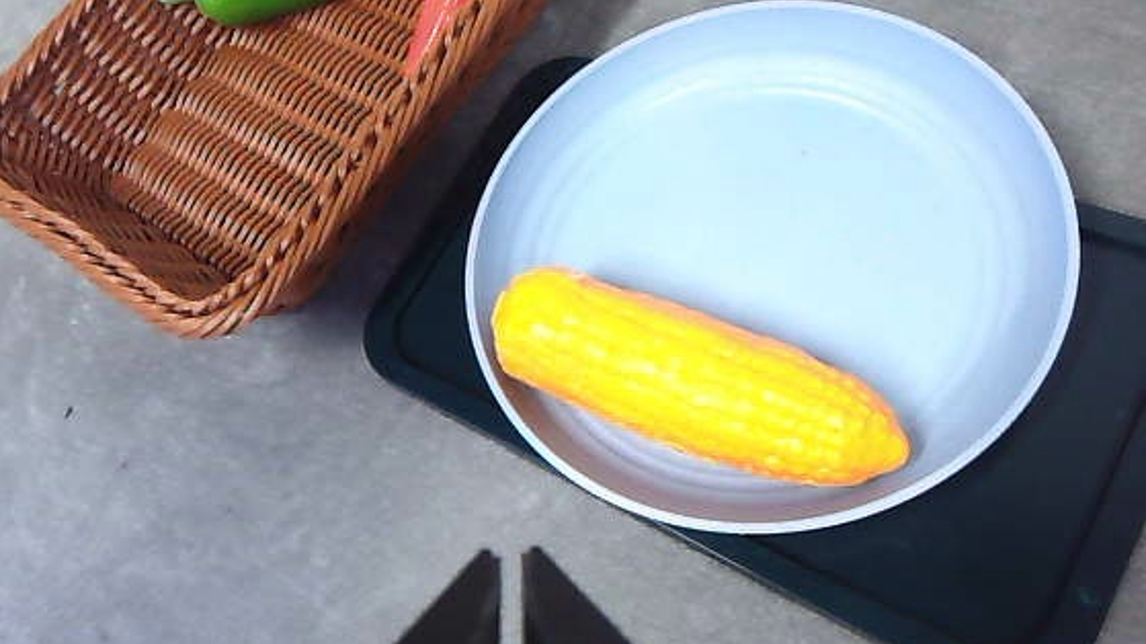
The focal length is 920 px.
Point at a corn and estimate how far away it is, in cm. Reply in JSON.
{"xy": [724, 392], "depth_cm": 27.8}
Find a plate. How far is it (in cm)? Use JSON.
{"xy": [814, 173], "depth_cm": 34.0}
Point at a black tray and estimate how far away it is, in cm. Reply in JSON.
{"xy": [989, 577], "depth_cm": 27.5}
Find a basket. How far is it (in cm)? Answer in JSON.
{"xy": [199, 161], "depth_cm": 42.5}
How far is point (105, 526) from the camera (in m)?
0.37
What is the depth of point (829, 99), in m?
0.35
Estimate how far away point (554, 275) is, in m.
0.31
